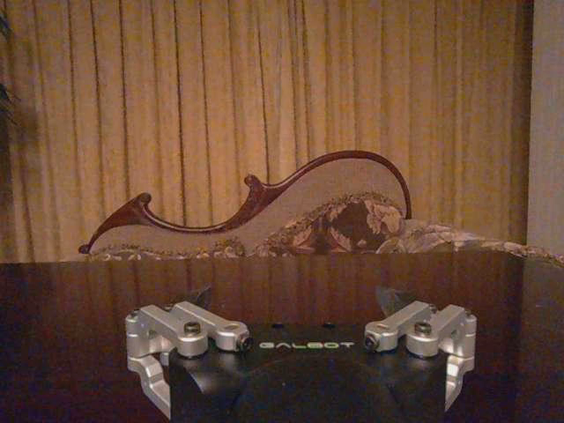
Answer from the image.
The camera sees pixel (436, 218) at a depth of 2351 mm.
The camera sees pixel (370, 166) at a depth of 1748 mm.
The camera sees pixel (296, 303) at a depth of 389 mm.
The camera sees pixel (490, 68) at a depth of 2238 mm.
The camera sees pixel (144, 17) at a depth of 2191 mm.
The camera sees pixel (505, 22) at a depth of 2211 mm.
